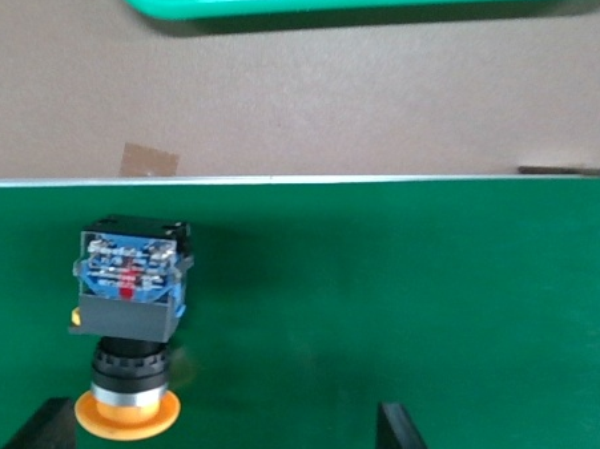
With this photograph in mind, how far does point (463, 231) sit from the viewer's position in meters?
0.200

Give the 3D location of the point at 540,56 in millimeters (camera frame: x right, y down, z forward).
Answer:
(118, -83, 260)

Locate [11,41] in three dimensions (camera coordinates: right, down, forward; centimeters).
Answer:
(-14.9, -9.5, 25.5)

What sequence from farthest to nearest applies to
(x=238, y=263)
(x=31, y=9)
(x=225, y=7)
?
(x=31, y=9)
(x=225, y=7)
(x=238, y=263)

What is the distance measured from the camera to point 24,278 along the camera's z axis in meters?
0.198

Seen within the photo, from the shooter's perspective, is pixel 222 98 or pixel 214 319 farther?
pixel 222 98

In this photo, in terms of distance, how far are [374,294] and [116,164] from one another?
0.498 ft

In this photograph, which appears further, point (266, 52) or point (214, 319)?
point (266, 52)

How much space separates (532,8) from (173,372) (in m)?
0.238

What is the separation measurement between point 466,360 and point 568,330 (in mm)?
41

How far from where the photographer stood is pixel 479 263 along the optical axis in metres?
0.202

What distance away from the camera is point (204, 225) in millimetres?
197

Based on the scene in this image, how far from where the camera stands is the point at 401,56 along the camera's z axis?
25.9 centimetres

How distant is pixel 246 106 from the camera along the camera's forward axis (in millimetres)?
261

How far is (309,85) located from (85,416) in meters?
0.181

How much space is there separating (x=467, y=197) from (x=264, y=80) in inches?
4.71

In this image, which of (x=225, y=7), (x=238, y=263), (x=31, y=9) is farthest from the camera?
(x=31, y=9)

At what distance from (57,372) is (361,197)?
14.2 centimetres

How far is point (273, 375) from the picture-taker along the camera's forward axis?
0.206 meters

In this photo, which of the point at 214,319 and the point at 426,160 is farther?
the point at 426,160

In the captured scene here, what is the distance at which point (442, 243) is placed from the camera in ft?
0.657

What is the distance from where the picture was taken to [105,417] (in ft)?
0.570

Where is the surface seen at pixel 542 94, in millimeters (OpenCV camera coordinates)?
(120, -64, 263)
